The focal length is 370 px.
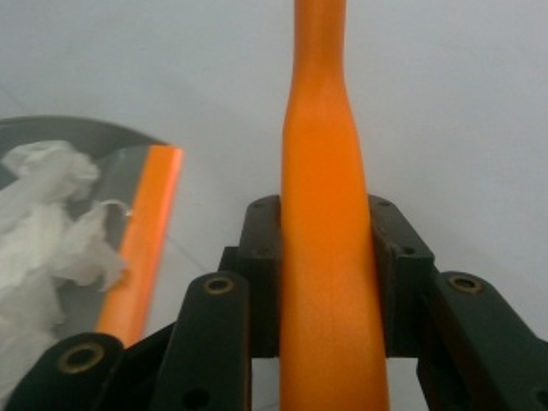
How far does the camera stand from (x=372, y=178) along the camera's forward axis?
0.18 meters

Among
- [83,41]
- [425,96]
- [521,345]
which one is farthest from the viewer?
[83,41]

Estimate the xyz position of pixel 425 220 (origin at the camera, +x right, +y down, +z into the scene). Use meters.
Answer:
(0.069, 0.007, 0.168)

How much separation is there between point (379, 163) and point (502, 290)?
0.08 meters

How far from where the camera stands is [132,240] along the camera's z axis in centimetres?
17.5

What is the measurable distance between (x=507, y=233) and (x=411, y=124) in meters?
0.07

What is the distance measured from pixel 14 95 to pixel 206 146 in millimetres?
145

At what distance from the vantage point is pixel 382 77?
0.22m

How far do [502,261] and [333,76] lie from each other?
0.346ft

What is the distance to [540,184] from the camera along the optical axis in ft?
0.56

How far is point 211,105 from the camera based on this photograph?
0.22 meters

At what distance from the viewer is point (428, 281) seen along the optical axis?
7.4 centimetres

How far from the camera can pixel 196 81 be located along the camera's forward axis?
0.23 meters

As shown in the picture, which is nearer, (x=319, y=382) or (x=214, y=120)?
(x=319, y=382)

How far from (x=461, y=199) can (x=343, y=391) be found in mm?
131

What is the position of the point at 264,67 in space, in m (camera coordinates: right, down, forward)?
(-0.006, -0.087, 0.233)

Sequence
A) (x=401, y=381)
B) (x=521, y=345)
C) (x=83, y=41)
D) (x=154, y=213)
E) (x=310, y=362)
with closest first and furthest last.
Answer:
(x=521, y=345)
(x=310, y=362)
(x=401, y=381)
(x=154, y=213)
(x=83, y=41)

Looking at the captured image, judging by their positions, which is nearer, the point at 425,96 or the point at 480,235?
the point at 480,235

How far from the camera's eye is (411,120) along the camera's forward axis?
0.20 meters

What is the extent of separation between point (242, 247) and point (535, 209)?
5.92 inches

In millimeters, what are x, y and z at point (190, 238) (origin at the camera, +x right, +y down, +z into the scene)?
(-39, 16, 178)

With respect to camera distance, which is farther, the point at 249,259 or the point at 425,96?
the point at 425,96

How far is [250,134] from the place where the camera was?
207 mm
